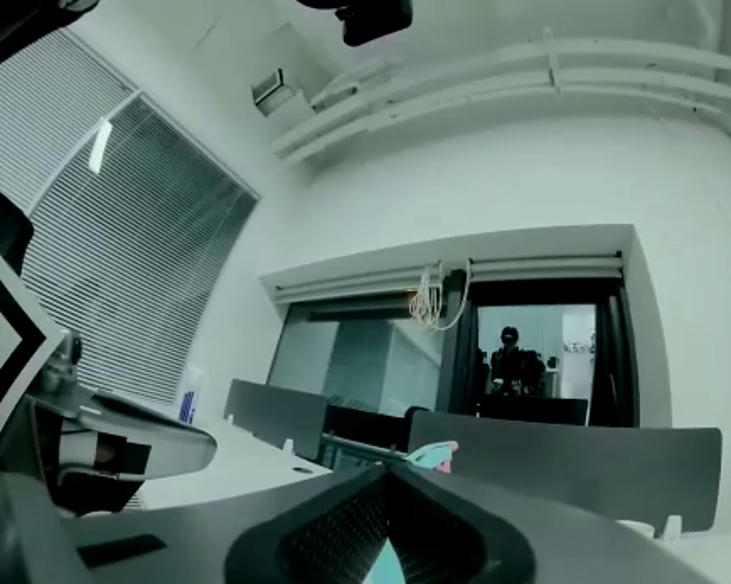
Tell which is farther away: the spray bottle located at x=432, y=456 or the spot at pixel x=489, y=345. -> Probably the spot at pixel x=489, y=345.
nearer the camera? the spot at pixel x=266, y=187 or the spot at pixel x=576, y=194 -> Going with the spot at pixel x=576, y=194.
Length of the straight line joining the spray bottle located at x=432, y=456 and the spot at pixel x=489, y=345? -> Somewhere around 1085 mm.
Can you tell how far the spot at pixel x=593, y=345 is from the camera? -> It's roughly 938 mm from the lens.
